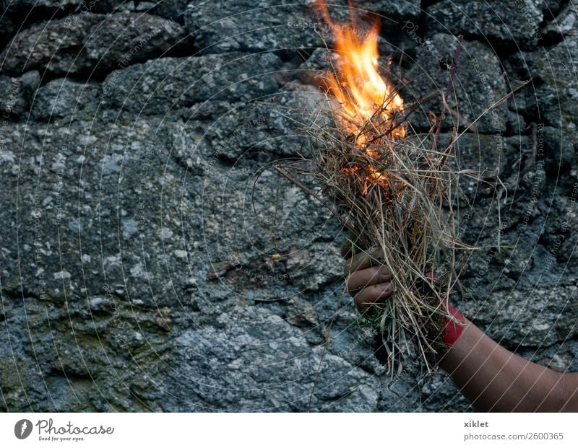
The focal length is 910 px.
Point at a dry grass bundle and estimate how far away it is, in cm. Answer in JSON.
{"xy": [390, 196], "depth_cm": 120.8}
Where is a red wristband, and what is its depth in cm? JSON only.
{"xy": [452, 327], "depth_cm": 120.7}
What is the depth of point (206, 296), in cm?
139.6
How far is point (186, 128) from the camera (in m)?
1.42
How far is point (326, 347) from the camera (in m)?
1.39
